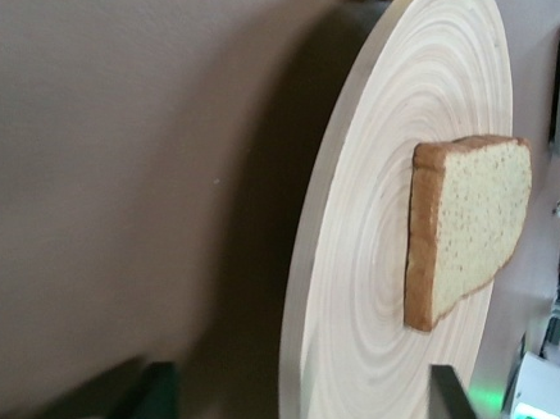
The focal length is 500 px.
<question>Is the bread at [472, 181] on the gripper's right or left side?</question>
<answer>right</answer>
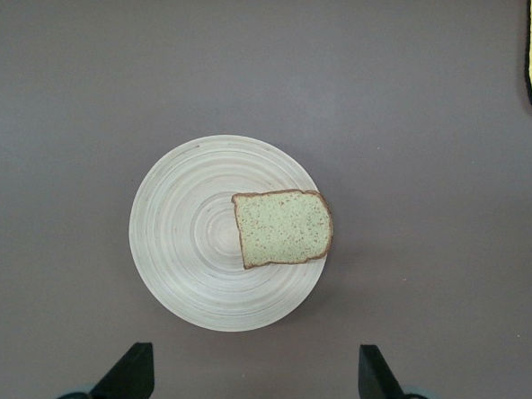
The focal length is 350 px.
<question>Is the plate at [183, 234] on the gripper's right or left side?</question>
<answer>left</answer>
